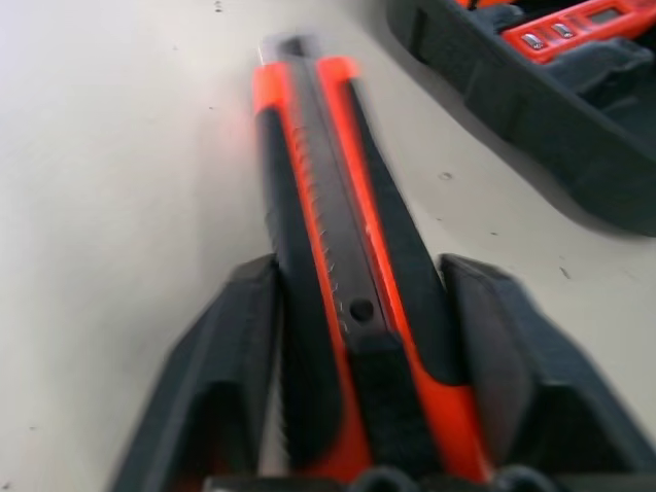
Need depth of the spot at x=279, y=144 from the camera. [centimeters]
11.3cm
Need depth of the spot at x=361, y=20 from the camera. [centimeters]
15.3cm
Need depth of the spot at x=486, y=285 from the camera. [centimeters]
7.9cm
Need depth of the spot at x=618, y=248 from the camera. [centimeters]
11.4cm
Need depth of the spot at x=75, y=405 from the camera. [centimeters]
8.7cm
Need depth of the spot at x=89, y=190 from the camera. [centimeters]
11.6cm
